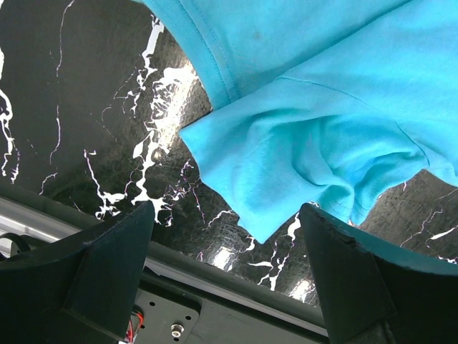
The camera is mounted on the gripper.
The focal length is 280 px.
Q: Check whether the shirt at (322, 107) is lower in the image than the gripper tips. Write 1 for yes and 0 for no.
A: 0
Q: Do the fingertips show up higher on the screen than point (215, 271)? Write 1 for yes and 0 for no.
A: 1
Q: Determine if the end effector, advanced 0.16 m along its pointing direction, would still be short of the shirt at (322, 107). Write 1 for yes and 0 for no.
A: 0
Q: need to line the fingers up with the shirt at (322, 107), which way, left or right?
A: right
